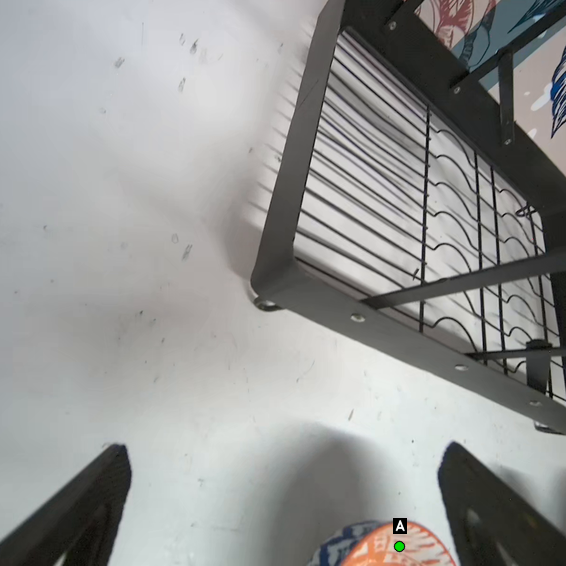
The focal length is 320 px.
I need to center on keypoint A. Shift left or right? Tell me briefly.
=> Right, as far as I can tell.
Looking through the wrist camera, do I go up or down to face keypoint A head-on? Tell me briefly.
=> Shift down.
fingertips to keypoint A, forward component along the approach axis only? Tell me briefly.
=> That'd be 35 millimetres.
